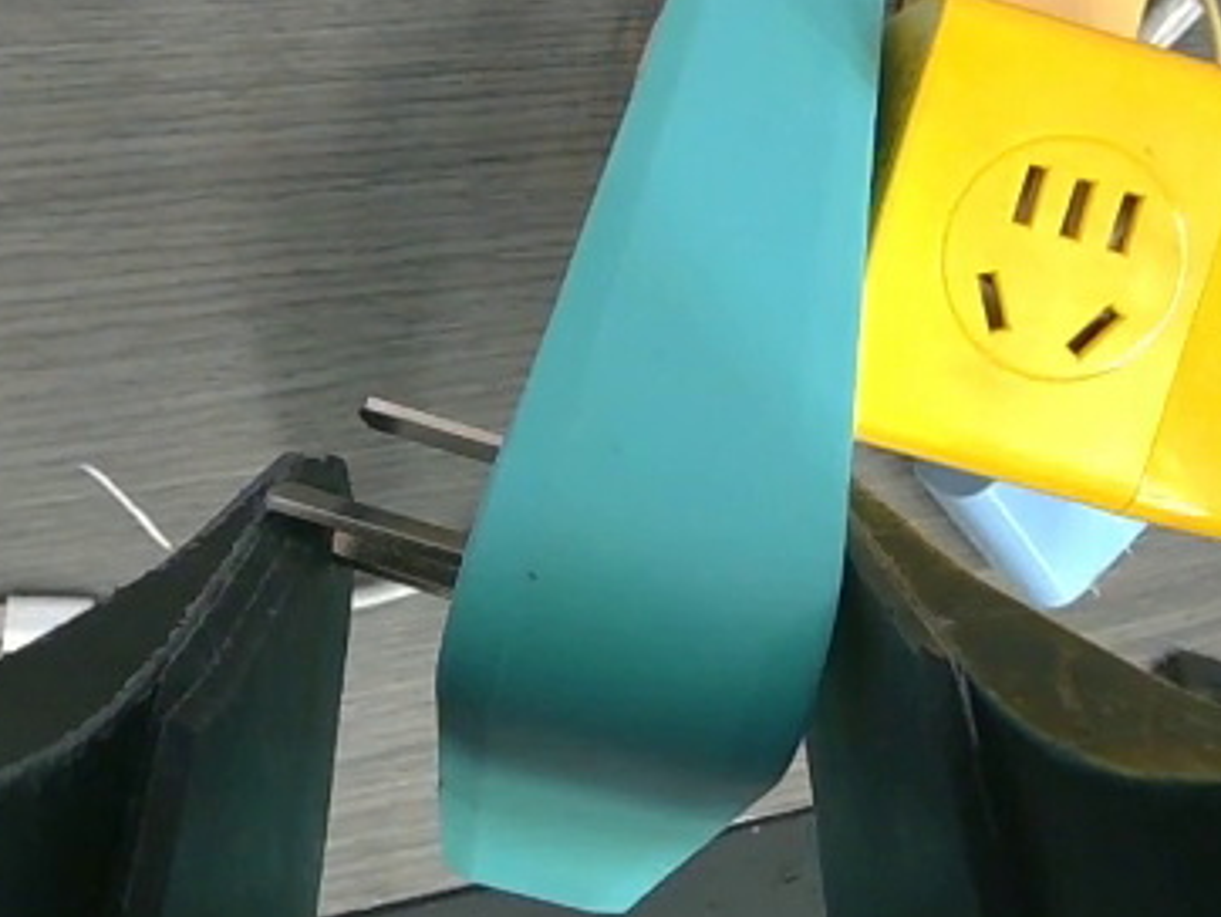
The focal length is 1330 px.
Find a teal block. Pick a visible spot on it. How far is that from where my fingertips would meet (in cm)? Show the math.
Where the fingertips would meet: at (570, 483), depth ≈ 14.9 cm
Teal block: at (652, 564), depth ≈ 10.6 cm
Forward = object depth − fingertip depth = 10.6 − 14.9 = -4.3 cm
Right of the fingertips ≈ 0.8 cm
Down from the fingertips ≈ 0.1 cm
Total distance = √(forward² + right² + down²) = √((-4.3)² + 0.8² + 0.1²) = 4.4 cm
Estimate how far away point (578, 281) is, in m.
0.129
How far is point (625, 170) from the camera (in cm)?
14.4
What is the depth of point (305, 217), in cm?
26.0
